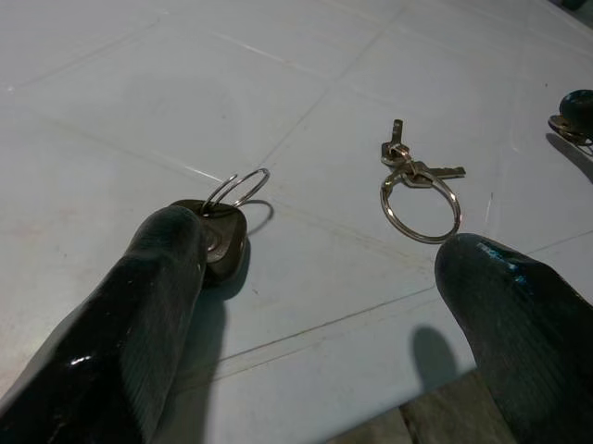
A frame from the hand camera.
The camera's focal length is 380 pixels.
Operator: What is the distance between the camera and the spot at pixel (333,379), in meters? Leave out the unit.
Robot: 0.125
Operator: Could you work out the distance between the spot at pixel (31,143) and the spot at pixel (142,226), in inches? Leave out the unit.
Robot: 4.0
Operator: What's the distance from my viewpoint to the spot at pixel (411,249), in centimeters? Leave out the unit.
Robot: 16.7
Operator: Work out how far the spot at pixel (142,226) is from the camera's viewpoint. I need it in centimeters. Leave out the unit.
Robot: 9.1
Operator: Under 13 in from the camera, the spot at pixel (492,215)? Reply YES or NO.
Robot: YES.
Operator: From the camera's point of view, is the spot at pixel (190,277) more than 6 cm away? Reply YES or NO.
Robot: YES.
